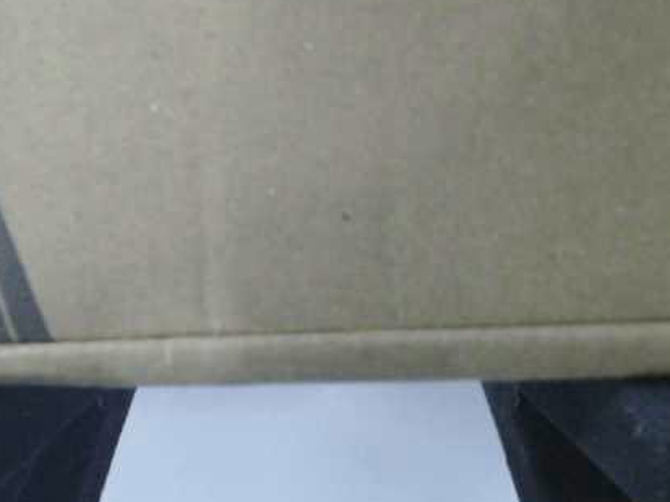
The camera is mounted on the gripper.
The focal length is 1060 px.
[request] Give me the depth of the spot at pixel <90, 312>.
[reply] About 9.8 cm
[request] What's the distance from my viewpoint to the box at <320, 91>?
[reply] About 9.1 cm
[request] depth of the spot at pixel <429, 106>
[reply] About 9.1 cm
